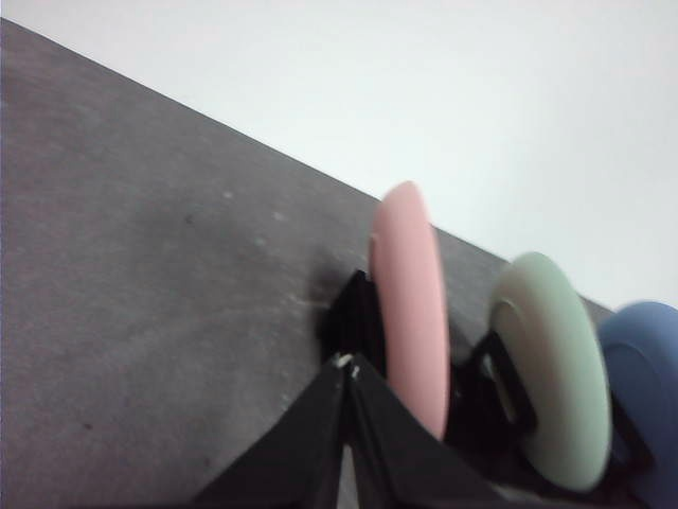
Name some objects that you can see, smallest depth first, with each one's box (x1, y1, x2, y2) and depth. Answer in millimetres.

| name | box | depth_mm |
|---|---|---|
| pink plate | [370, 181, 451, 439] | 306 |
| green plate | [490, 253, 611, 491] | 353 |

